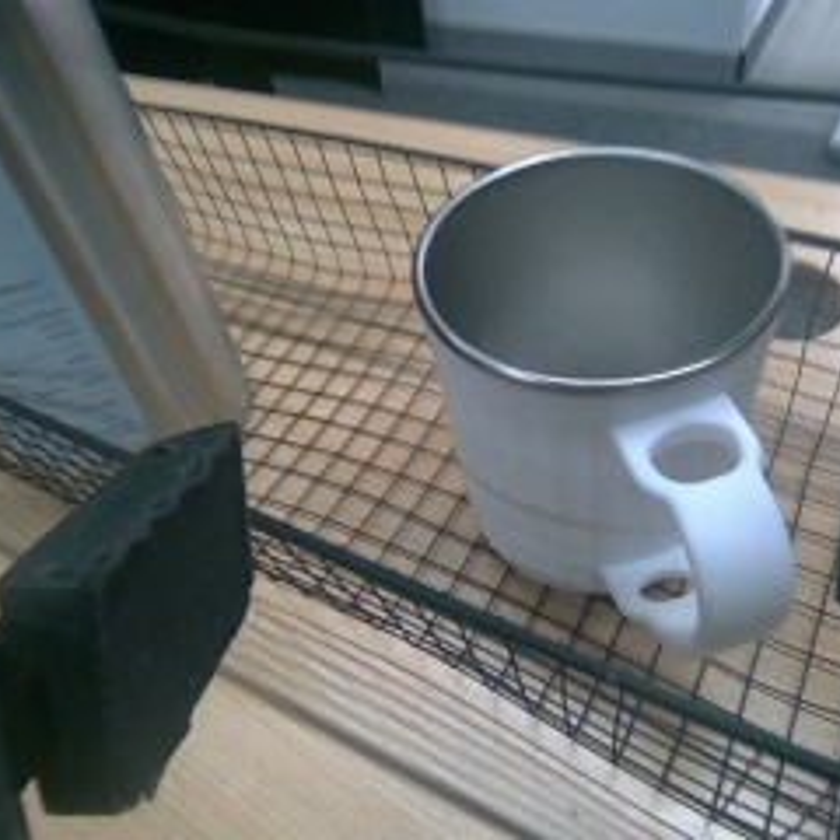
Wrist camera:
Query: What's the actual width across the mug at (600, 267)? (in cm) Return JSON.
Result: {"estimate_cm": 6.9}
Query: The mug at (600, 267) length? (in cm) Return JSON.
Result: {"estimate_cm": 12.0}
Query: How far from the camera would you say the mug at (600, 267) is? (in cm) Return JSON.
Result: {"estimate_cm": 22.5}
